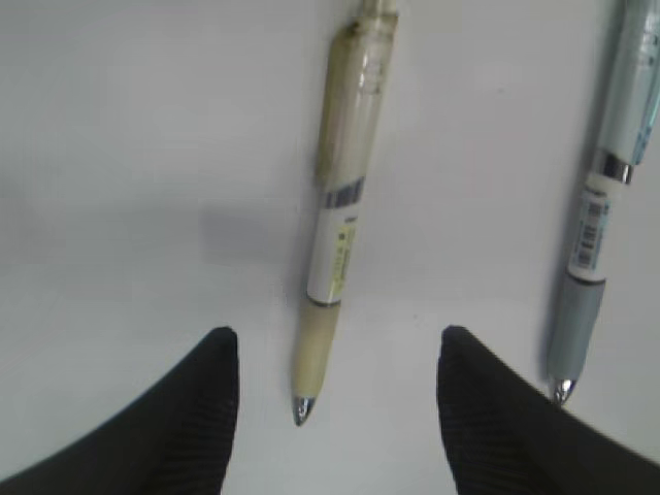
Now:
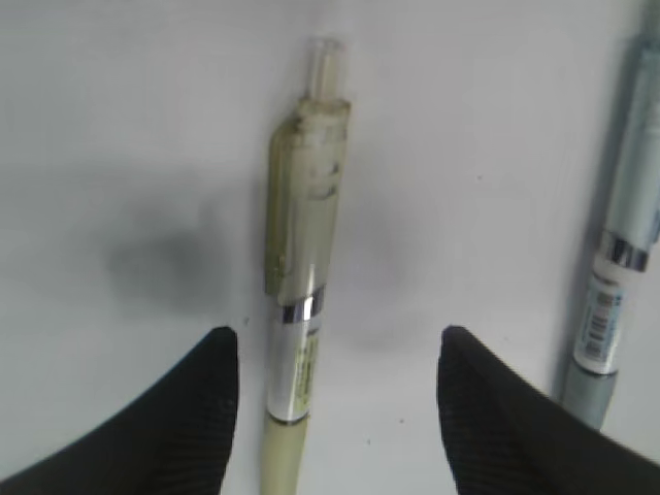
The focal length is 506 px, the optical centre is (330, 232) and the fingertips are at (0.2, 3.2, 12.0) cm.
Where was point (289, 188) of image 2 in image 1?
[343, 83]
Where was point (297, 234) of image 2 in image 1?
[346, 125]
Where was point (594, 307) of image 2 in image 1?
[586, 219]
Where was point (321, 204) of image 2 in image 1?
[368, 99]
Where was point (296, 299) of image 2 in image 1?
[339, 187]
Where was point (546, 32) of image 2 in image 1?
out of view
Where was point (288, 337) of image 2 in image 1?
[329, 223]
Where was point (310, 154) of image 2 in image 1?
[363, 53]
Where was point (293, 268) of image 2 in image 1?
[339, 157]
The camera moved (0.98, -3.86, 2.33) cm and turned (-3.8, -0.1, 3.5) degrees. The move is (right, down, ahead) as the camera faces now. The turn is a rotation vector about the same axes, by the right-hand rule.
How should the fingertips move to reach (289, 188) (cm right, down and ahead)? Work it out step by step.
Match in image 1: (343, 83)
Lens distortion: small
With the camera's turn undone = (343, 83) rotated by (3.8, 0.1, -3.5) degrees = (334, 45)
Parallax in y = 45 - 188 = -143 px
Pixels from centre = 45 - 232 = -187 px
Depth = (focal length * move down - pixels from centre * move ahead) / parallax = (506 * (-3.86) - (-187) * 2.33) / (-143) = (-1953.16 - (-435.71)) / (-143) = -1517.45 / (-143) = 10.6 cm
Right of the camera = (x - centre x) * depth / focal length = (289 - 330) * 10.6 / 506 = -0.9 cm
Down from the camera = (y - centre y) * depth / focal length = (188 - 232) * 10.6 / 506 = -0.9 cm
From the fingertips = (right, down, depth) - fingertips = (-0.9, -0.9, 10.6) - (0.2, 3.2, 12.0) = (-1.1, -4.1, -1.4) cm
Between the fingers? no
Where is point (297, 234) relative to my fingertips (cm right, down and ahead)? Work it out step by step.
Match in image 1: (346, 125)
Lens distortion: small
With the camera's turn undone = (346, 125) rotated by (3.8, 0.1, -3.5) degrees = (339, 89)
Parallax in y = 89 - 234 = -145 px
Pixels from centre = 89 - 232 = -143 px
Depth = (focal length * move down - pixels from centre * move ahead) / parallax = (506 * (-3.86) - (-143) * 2.33) / (-145) = (-1953.16 - (-333.19)) / (-145) = -1619.97 / (-145) = 11.2 cm
Right of the camera = (x - centre x) * depth / focal length = (297 - 330) * 11.2 / 506 = -0.7 cm
Down from the camera = (y - centre y) * depth / focal length = (234 - 232) * 11.2 / 506 = 0.0 cm
From the fingertips = (right, down, depth) - fingertips = (-0.7, 0.0, 11.2) - (0.2, 3.2, 12.0) = (-0.9, -3.2, -0.8) cm
Between the fingers? no
